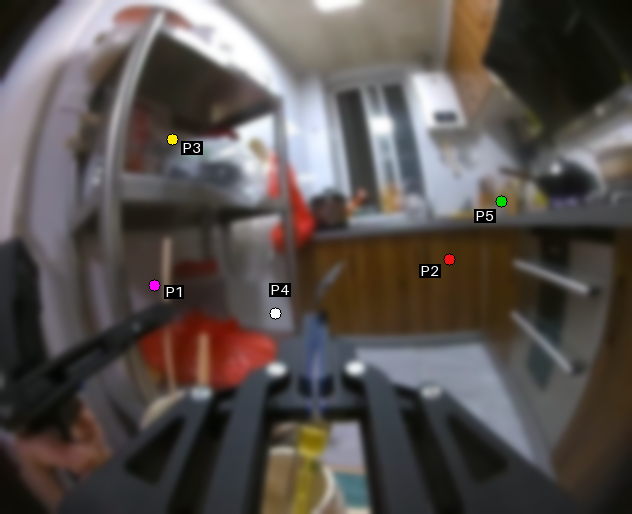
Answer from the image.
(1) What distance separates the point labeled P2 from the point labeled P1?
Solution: Best guess: 145.7 centimetres.
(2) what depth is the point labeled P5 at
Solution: About 134.0 centimetres from the camera.
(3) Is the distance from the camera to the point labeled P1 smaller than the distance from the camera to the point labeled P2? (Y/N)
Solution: Y.
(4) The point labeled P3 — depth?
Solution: The point labeled P3 sits about 50.7 centimetres away.
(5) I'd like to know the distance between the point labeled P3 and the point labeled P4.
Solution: Just about 105.6 centimetres.
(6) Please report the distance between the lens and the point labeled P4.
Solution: That's 134.9 centimetres.
